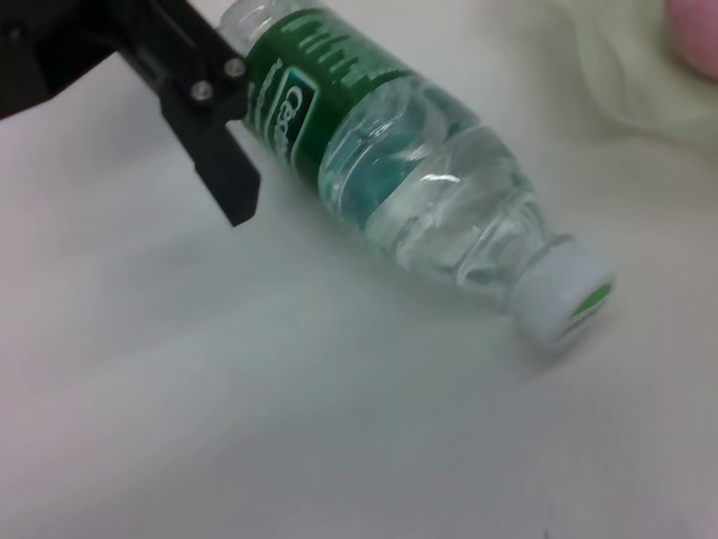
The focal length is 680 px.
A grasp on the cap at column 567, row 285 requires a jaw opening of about 0.03 meters.
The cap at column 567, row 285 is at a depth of 0.20 meters.
